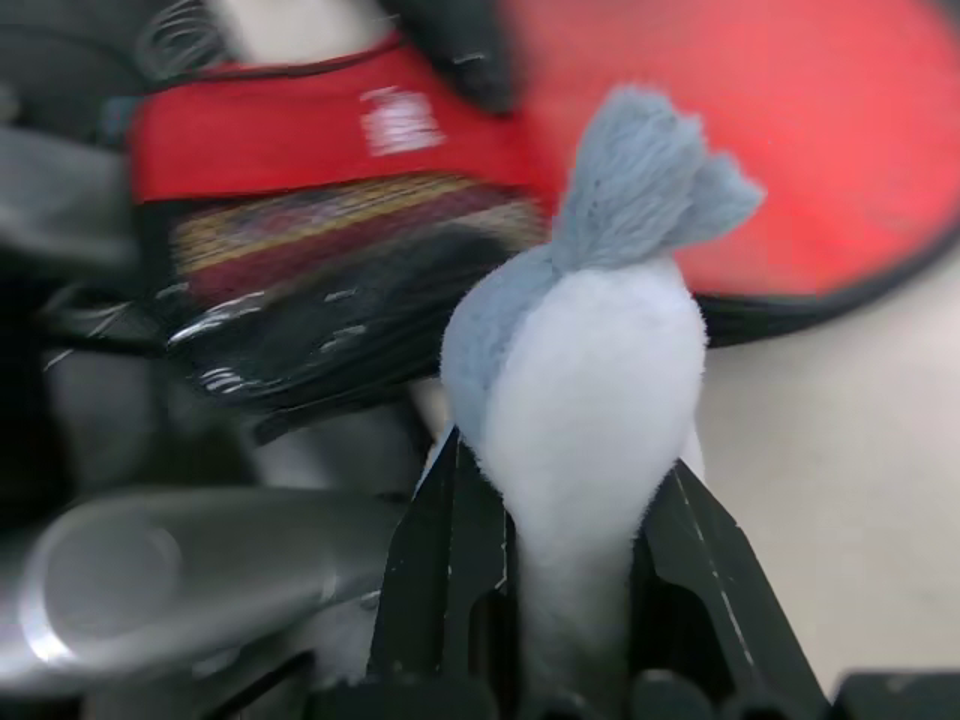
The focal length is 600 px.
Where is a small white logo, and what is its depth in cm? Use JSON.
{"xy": [401, 126], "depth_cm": 19.5}
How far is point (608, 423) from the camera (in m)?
0.061
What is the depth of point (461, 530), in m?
0.063
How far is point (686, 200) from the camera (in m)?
0.065
